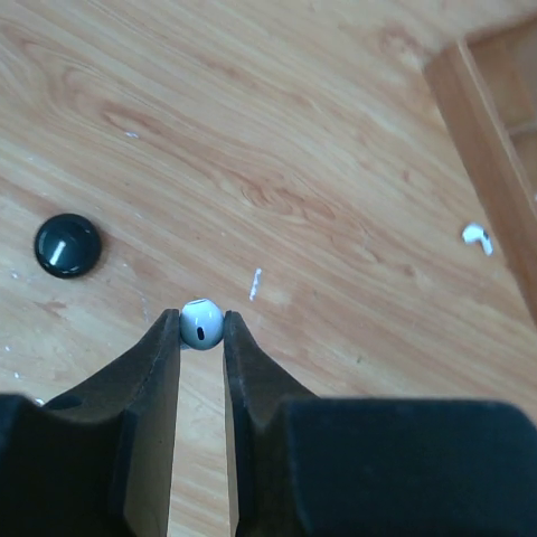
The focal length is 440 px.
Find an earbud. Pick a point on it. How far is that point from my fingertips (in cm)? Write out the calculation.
Where the fingertips would meet: at (202, 323), depth ~ 14.9 cm
Earbud: at (200, 316), depth ~ 13.9 cm
Forward = object depth - fingertip depth = 13.9 - 14.9 = -1.0 cm
Right of the fingertips ~ 0.0 cm
Down from the fingertips ~ -0.4 cm
Straight-line distance = sqrt(forward**2 + right**2 + down**2) = sqrt((-1.0)**2 + 0.0**2 + (-0.4)**2) = 1.1 cm
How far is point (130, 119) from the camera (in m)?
0.351
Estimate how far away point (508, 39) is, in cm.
37.3
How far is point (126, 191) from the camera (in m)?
0.346
